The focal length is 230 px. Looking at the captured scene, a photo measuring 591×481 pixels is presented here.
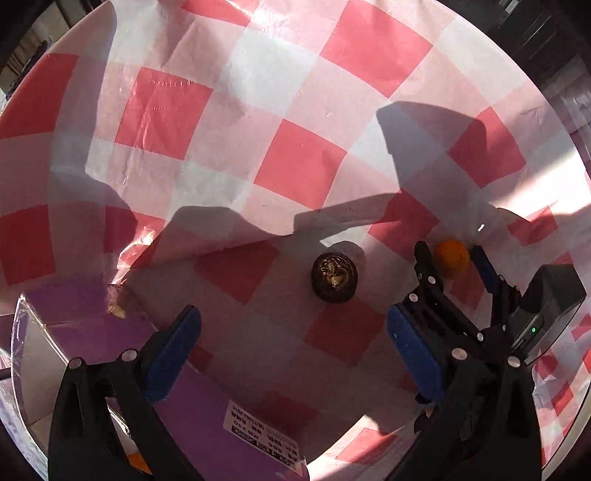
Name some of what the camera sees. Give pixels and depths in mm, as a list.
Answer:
- cloth (155,240): 164 mm
- purple-sided box (191,407): 109 mm

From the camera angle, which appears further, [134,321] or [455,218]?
[455,218]

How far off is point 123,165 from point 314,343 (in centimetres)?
20.0

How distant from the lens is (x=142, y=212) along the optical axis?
0.478ft

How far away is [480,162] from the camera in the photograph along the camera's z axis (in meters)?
0.12

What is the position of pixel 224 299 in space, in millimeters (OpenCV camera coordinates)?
(-58, 46, 178)

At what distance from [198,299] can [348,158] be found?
166 mm

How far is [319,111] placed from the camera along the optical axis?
13.9cm

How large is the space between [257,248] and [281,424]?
16.8 cm

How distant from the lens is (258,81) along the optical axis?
4.94 inches

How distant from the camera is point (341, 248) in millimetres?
188

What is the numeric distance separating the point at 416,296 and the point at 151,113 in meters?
0.21

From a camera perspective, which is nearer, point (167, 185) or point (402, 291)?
point (167, 185)

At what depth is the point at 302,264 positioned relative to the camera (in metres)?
0.18

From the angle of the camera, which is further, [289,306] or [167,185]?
[289,306]

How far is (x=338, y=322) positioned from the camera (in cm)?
18.1

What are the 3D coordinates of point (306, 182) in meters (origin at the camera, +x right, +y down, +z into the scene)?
(0.008, -0.045, 0.165)

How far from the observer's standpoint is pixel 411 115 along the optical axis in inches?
4.87
